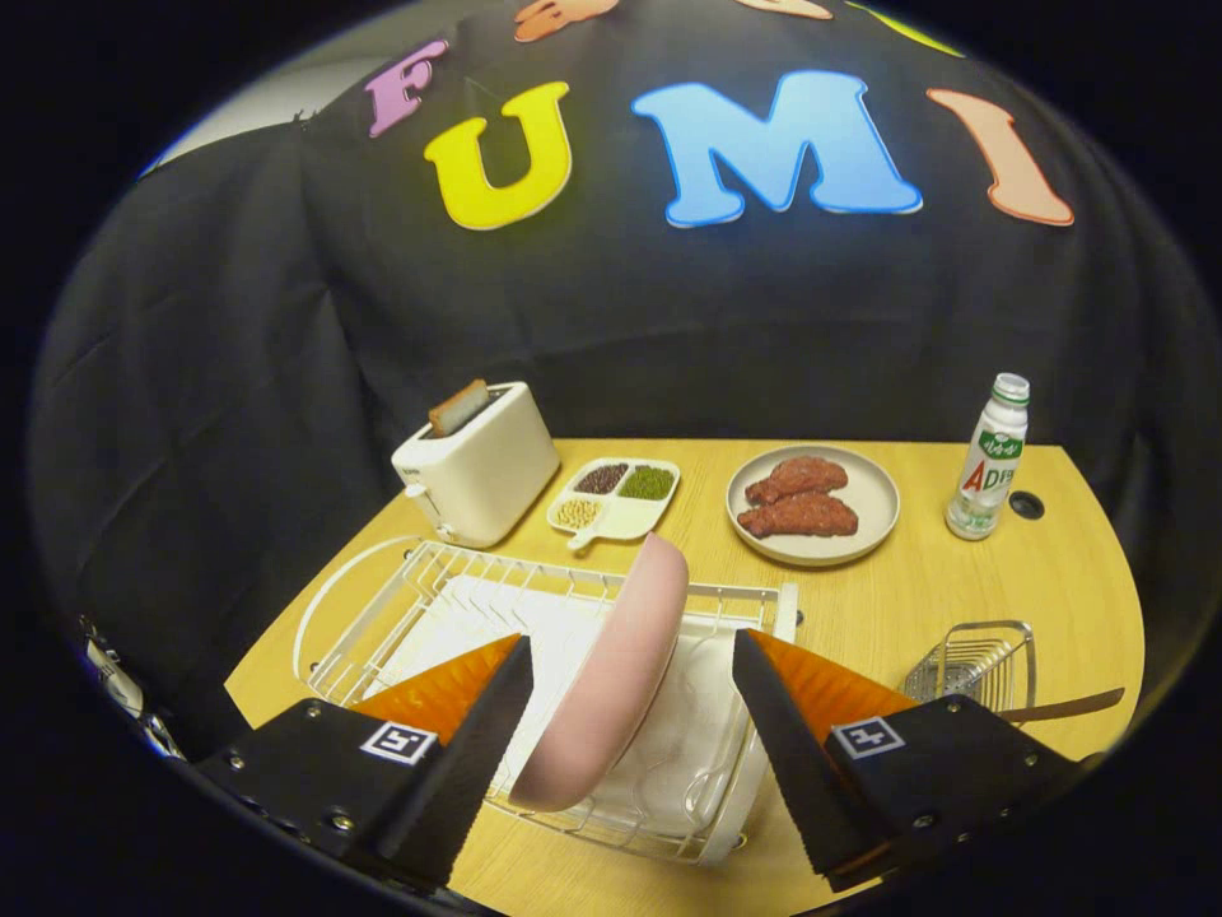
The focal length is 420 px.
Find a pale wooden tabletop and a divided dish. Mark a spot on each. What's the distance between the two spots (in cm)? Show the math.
Pale wooden tabletop: at (931, 599), depth ~ 30.0 cm
Divided dish: at (616, 499), depth ~ 54.5 cm
Difference in the image plane ~ 31.3 cm
Depth difference = 54.5 - 30.0 = 24.5 cm
Straight-line distance = sqrt(difference in the image plane**2 + depth difference**2) = sqrt(31.3**2 + 24.5**2) = 39.7 cm
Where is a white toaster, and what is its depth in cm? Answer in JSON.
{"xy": [480, 471], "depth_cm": 49.8}
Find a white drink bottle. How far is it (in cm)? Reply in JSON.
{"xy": [990, 459], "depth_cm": 28.7}
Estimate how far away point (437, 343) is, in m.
0.739
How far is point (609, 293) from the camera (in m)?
0.586
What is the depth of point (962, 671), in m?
0.214
